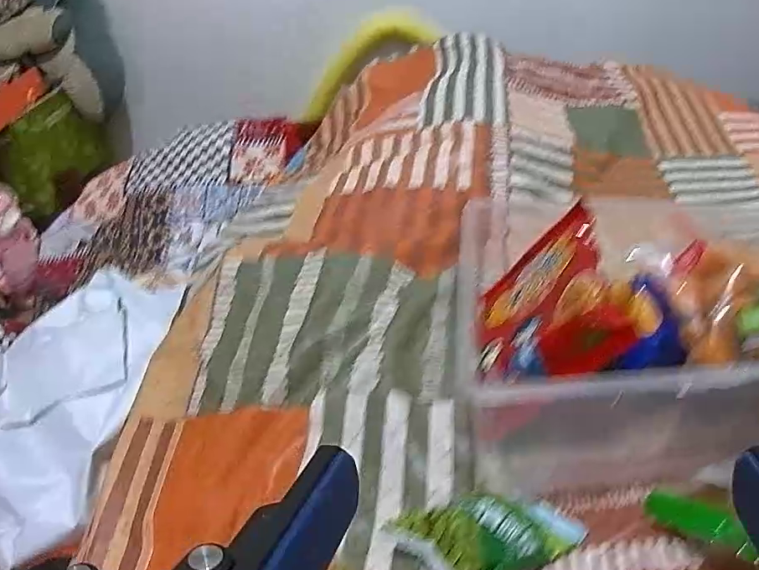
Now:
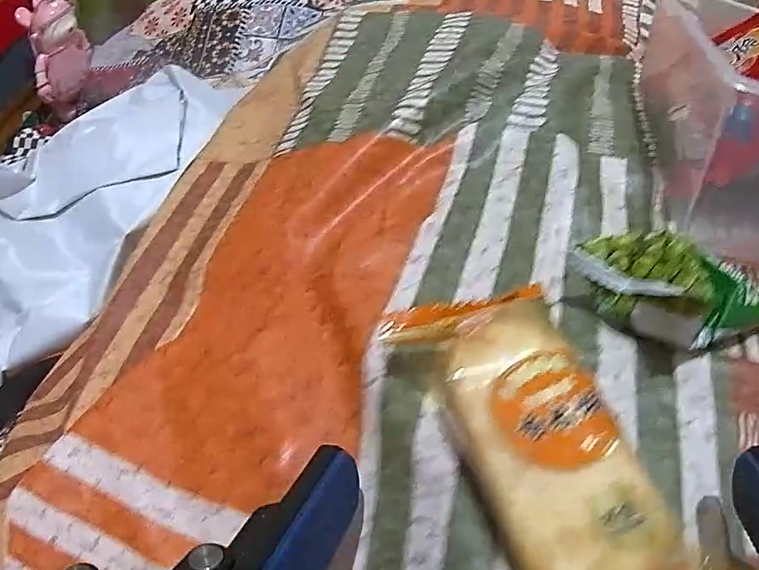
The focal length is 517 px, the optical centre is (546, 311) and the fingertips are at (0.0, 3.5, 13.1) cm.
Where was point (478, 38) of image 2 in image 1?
[330, 285]
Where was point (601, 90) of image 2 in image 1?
[437, 321]
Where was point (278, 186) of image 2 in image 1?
[191, 453]
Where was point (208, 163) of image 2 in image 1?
[140, 419]
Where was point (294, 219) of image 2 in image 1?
[206, 486]
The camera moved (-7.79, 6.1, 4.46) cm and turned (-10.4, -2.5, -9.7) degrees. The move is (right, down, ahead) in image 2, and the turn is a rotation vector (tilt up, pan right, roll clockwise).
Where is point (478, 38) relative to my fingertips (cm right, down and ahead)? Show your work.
Same point in image 1: (330, 285)
Lens distortion: too large to triangulate
Depth by eye ≈ 26.7 cm
Right of the camera ≈ -3.9 cm
Down from the camera ≈ -15.8 cm
From the fingertips = (right, down, depth) - fingertips = (-3.9, -15.8, 26.7) - (0.0, 3.5, 13.1) = (-3.9, -19.3, 13.6) cm
Between the fingers? no
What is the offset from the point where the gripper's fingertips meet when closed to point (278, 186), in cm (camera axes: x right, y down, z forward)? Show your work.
Same point in image 1: (191, 453)
Lens distortion: too large to triangulate
Depth by eye ≈ 21.7 cm
Right of the camera ≈ -12.8 cm
Down from the camera ≈ -6.0 cm
From the fingertips = (right, down, depth) - fingertips = (-12.8, -6.0, 21.7) - (0.0, 3.5, 13.1) = (-12.8, -9.5, 8.6) cm
Between the fingers? no
